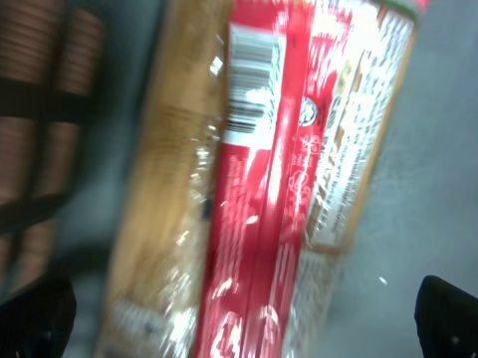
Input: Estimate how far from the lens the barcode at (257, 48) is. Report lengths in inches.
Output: Somewhere near 3.6 in.
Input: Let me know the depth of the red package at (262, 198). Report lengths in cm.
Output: Approximately 9.7 cm.
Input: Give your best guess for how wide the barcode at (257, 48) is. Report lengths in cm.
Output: It's about 1.4 cm across.
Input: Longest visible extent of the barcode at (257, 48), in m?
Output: close to 0.033 m
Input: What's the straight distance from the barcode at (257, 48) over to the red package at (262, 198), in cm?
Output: Straight line: 4.3 cm.
